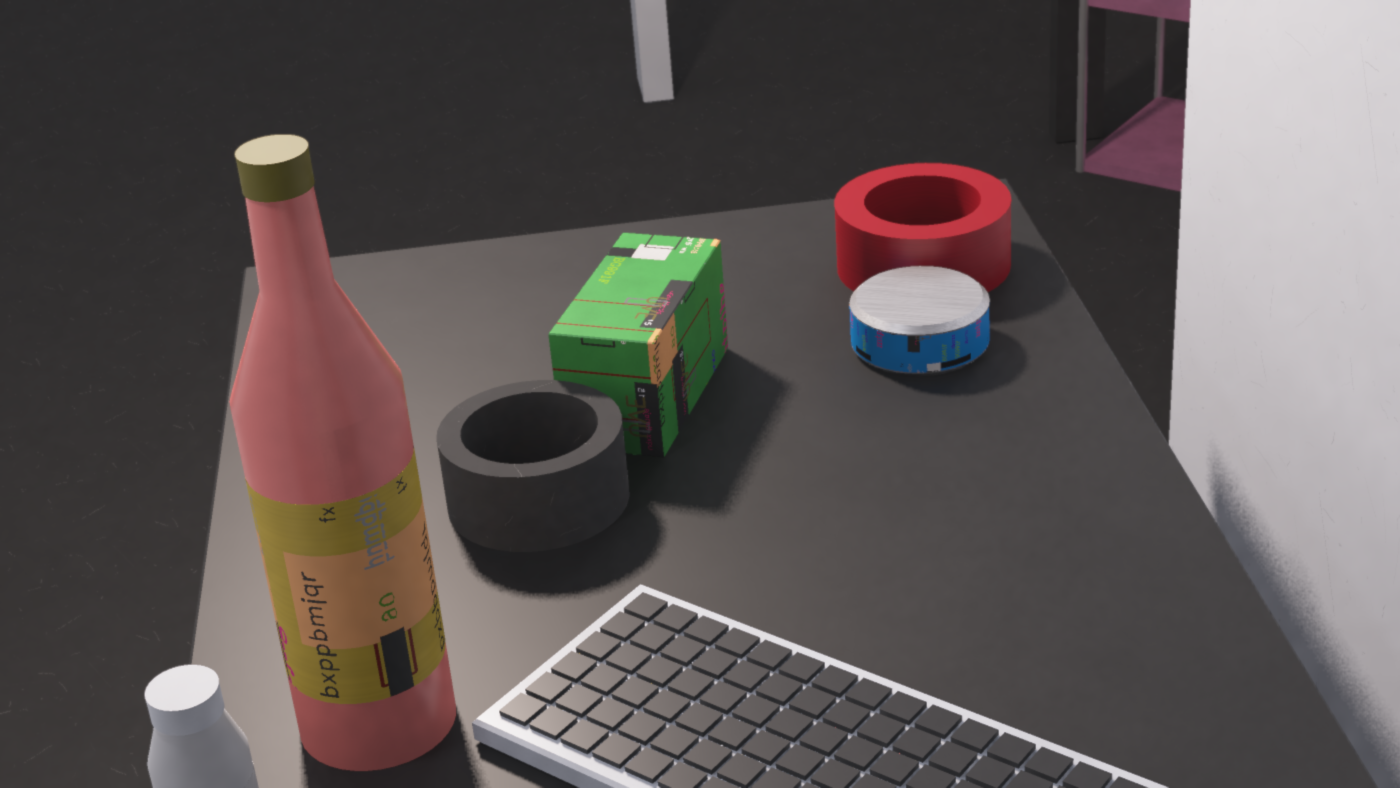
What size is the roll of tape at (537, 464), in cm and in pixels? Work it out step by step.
Physical size ≈ 9.9 cm
Edge pixels: (443, 480), (624, 451)
Size in the image = √((624 - 443)² + (480 - 451)²) = 183 px
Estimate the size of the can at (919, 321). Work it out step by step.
Physical size ≈ 8.3 cm
Edge pixels: (850, 321), (989, 321)
Size in the image = 989 - 850 = 139 px
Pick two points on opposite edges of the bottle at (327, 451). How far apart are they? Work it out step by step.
Physical size ≈ 7.4 cm
Edge pixels: (243, 468), (411, 435)
Size in the image = √((411 - 243)² + (468 - 435)²) = 171 px
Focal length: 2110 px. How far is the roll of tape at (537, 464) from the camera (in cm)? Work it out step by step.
Depth = focal length · physical size / size in the image = 2110 · 9.9 / 183 = 114.1 cm
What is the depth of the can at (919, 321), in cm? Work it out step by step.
Depth = focal length · physical size / size in the image = 2110 · 8.3 / 139 = 126.0 cm
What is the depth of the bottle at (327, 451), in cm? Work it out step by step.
Depth = focal length · physical size / size in the image = 2110 · 7.4 / 171 = 91.3 cm
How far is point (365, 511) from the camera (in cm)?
92.6
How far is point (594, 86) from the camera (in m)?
3.345
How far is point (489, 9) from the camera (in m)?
3.687
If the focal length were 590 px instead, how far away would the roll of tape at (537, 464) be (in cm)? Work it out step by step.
Depth = focal length · physical size / size in the image = 590 · 9.9 / 183 = 31.9 cm
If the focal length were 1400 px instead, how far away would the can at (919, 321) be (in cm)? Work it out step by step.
Depth = focal length · physical size / size in the image = 1400 · 8.3 / 139 = 83.6 cm
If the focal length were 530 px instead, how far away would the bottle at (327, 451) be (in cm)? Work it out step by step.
Depth = focal length · physical size / size in the image = 530 · 7.4 / 171 = 22.9 cm
